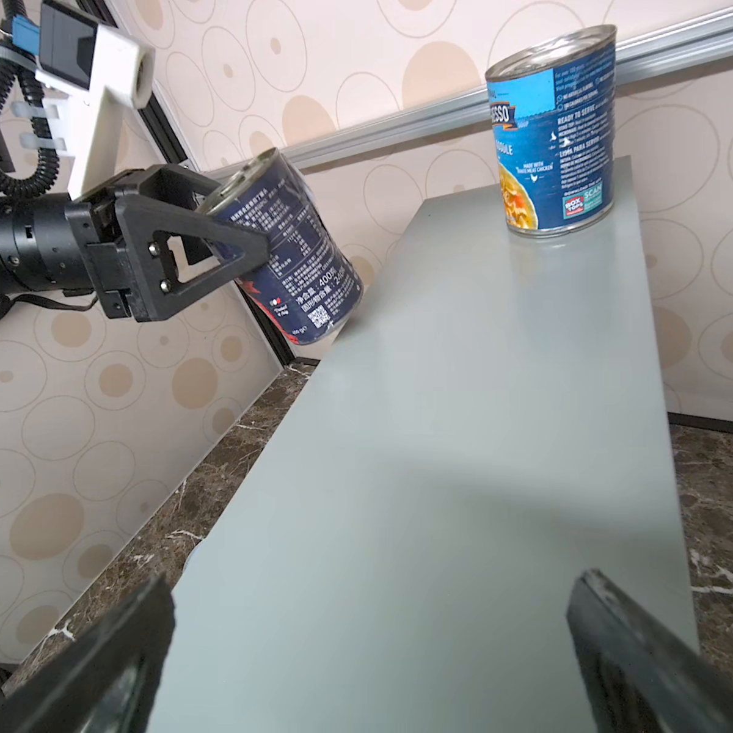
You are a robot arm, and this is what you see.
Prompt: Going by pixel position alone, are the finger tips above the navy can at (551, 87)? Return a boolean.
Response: false

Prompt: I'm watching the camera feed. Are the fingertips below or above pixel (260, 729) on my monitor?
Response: above

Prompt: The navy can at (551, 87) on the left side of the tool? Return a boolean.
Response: false

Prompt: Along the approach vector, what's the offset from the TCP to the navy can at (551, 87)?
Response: approximately 24.6 cm

